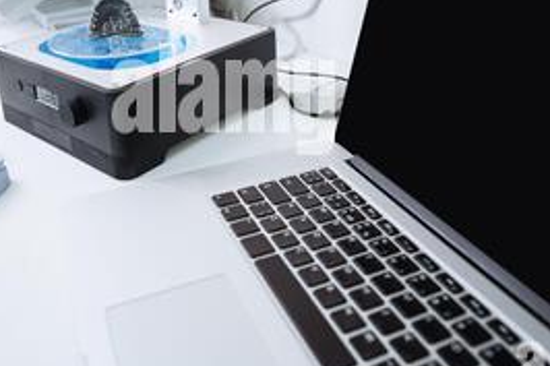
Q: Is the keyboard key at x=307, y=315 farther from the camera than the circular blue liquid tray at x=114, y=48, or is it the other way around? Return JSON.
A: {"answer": "circular blue liquid tray"}
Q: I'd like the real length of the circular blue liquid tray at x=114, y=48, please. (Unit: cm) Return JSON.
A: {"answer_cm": 13.5}
